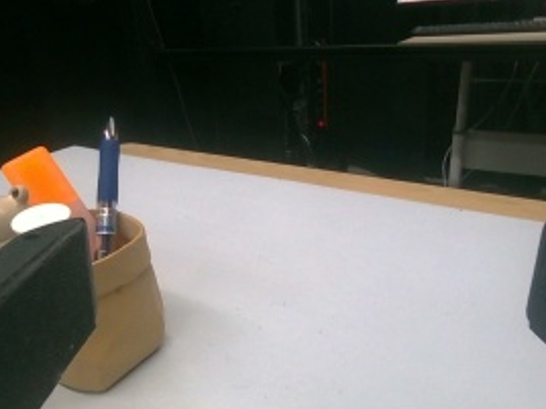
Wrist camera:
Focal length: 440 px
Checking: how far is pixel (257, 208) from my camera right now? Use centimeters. The distance between the lens and pixel (257, 208) is 44.4 cm.
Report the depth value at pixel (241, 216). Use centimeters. From where the picture was taken, pixel (241, 216) is about 43.0 cm away.
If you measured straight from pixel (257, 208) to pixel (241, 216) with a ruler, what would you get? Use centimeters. Measured point to point, pixel (257, 208) and pixel (241, 216) are 2.2 cm apart.
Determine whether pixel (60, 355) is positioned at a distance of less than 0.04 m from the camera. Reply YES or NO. NO
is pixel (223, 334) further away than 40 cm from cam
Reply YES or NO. NO
